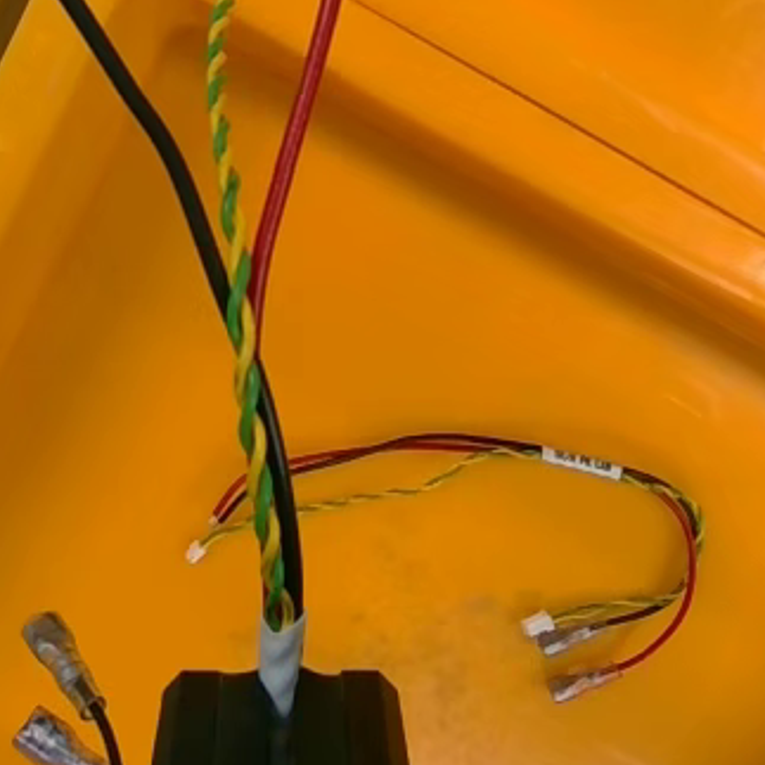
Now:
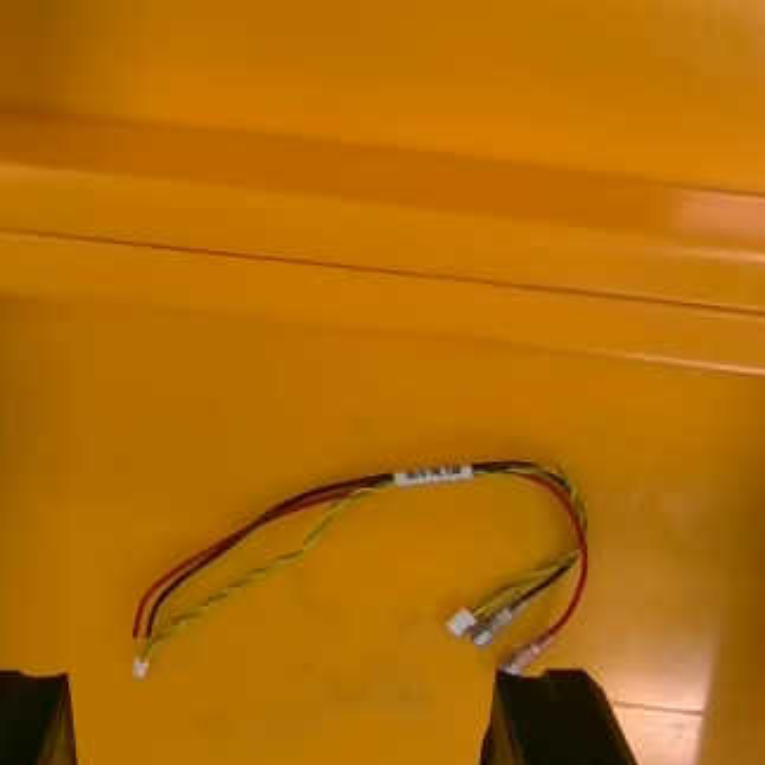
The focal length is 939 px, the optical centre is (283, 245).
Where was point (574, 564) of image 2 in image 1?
[668, 607]
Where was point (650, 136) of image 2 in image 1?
out of view
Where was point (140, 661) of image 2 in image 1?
[198, 547]
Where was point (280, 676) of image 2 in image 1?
[332, 614]
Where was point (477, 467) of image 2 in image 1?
[626, 472]
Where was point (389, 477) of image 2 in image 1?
[537, 449]
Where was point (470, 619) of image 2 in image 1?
[548, 624]
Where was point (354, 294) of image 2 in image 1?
[688, 224]
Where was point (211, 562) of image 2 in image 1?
[320, 469]
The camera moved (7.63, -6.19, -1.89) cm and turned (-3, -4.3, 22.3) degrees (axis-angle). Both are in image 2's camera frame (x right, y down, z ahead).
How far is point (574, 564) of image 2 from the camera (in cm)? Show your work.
Match in image 1: (668, 607)
Lens distortion: small
Corrected for the turn = (668, 607) rotated by (3, 4.3, -22.3) degrees = (849, 376)
Disparity in x = 849 - 574 = 275 px
Pixels from centre = 849 - 283 = 566 px
Depth = (focal length * move right - pixels from centre * move ahead) / disparity = (939 * 7.63 - 566 * (-1.89)) / 275 = (7164.57 - (-1069.74)) / 275 = 8234.31 / 275 = 29.9 cm
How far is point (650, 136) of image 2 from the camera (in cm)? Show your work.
Match in image 1: out of view, so can't triangulate
Depth by eye ≈ 26.7 cm
